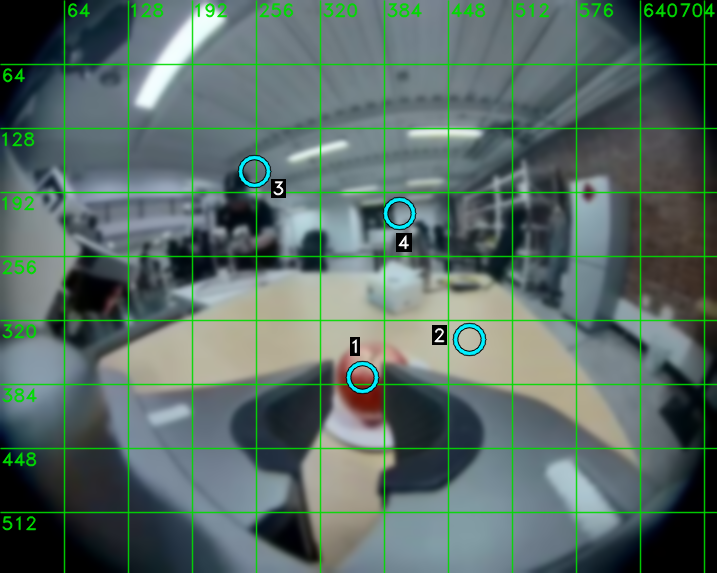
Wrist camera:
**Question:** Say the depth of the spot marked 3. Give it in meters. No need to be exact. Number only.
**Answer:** 3.3

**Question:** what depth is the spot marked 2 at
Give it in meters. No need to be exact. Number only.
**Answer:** 0.3

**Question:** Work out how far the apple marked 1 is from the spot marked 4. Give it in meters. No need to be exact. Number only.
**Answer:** 5.5

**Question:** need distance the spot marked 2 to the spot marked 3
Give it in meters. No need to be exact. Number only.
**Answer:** 4.9

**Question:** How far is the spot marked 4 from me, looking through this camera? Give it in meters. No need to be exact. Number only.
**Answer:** 5.0

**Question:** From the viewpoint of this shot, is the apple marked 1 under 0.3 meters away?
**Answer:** yes

